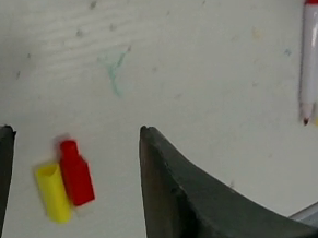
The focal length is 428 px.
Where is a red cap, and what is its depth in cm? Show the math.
Location: (75, 173)
Opposite edges: (68, 138), (83, 204)
Apparent size = sqrt((83 - 68)^2 + (204 - 138)^2) = 68 px
Actual size ≈ 3.6 cm
Depth = focal length * actual size / apparent size = 428 * 3.6 / 68 = 22.7 cm
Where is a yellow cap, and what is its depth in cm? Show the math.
Location: (51, 192)
Opposite edges: (44, 162), (63, 223)
Apparent size = sqrt((63 - 44)^2 + (223 - 162)^2) = 64 px
Actual size ≈ 3.4 cm
Depth = focal length * actual size / apparent size = 428 * 3.4 / 64 = 22.7 cm
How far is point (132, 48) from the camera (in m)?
0.228
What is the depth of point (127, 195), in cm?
24.8
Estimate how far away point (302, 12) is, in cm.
27.4
